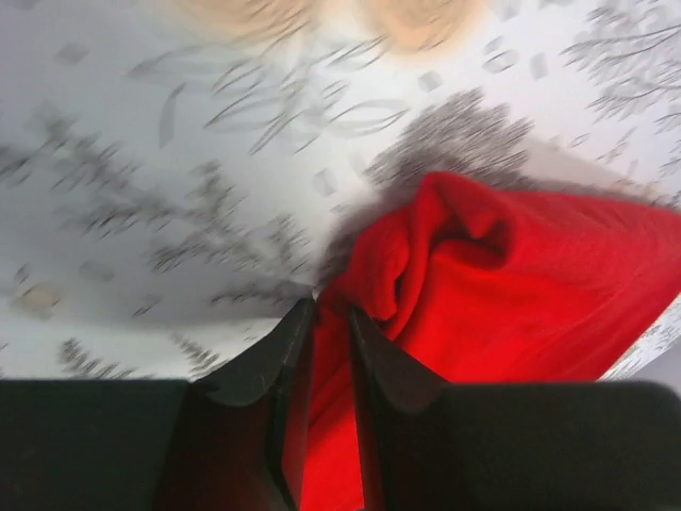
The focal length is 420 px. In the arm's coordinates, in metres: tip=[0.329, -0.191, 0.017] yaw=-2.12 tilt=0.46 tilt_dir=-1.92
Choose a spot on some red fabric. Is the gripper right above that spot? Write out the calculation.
Red fabric: at (495, 284)
Going straight down, the gripper lands at: (328, 309)
Offset right in the picture: about 0.063 m
Offset up in the picture: about 0.000 m
Picture right, in the arm's axes = (cos(yaw), sin(yaw)) = (cos(-2.12), sin(-2.12)) = (-0.522, -0.853)
Picture up, in the arm's axes = (-sin(yaw), cos(yaw)) = (0.853, -0.522)
Move = offset right * picture right + offset up * picture up = 0.063 * (-0.522, -0.853) + 0.000 * (0.853, -0.522) = (-0.033, -0.054) m
Goal = tip + move = (0.329, -0.191) + (-0.033, -0.054) = (0.296, -0.245) m
Length of the move = sqrt((-0.033)^2 + (-0.054)^2) = 0.063 m
Lined up (within 0.02 m)? 0.063 >= 0.02, so no
